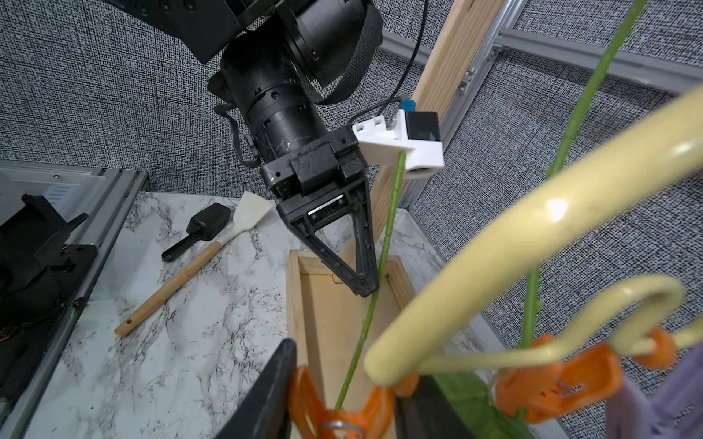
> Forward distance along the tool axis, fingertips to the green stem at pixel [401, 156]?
Estimated 0.130 metres.
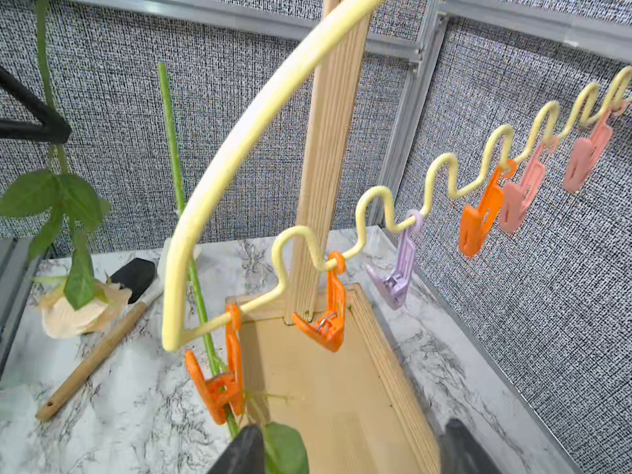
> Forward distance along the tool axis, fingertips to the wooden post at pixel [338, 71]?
Estimated 0.329 metres.
